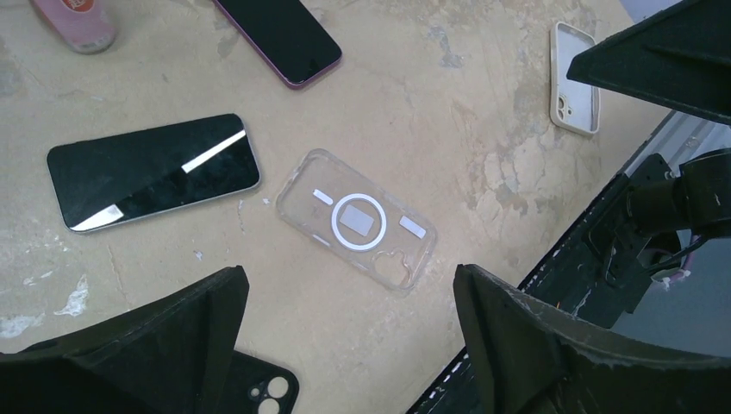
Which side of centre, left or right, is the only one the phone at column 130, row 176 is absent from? right
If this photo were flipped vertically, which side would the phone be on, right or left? left
